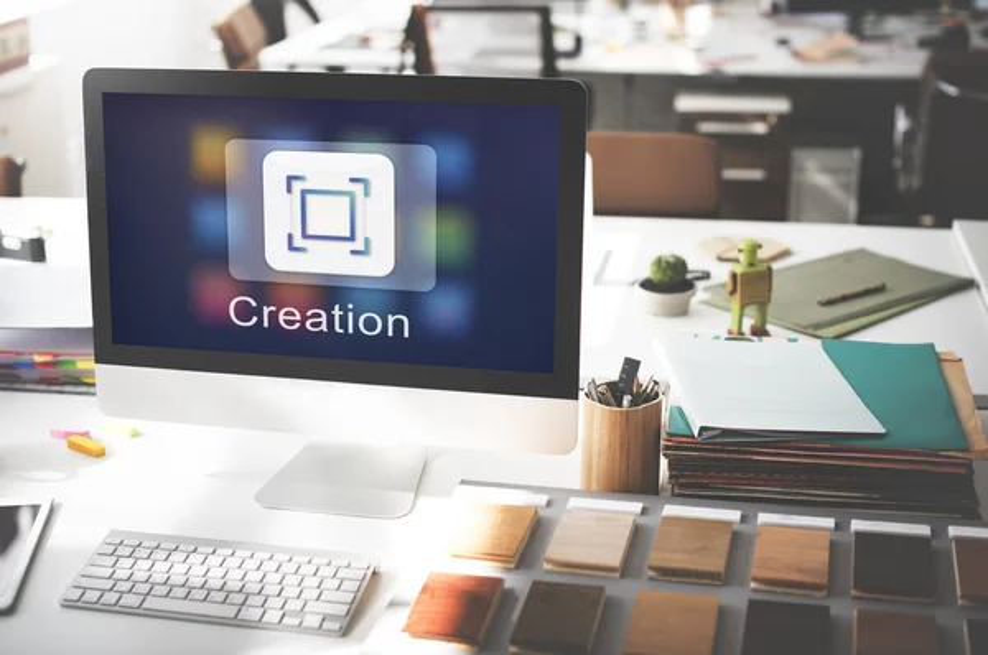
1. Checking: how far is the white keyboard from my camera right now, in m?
1.81 m.
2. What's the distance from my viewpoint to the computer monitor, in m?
1.93 m.
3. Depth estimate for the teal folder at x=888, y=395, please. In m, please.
2.00 m.
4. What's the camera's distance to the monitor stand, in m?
2.01 m.
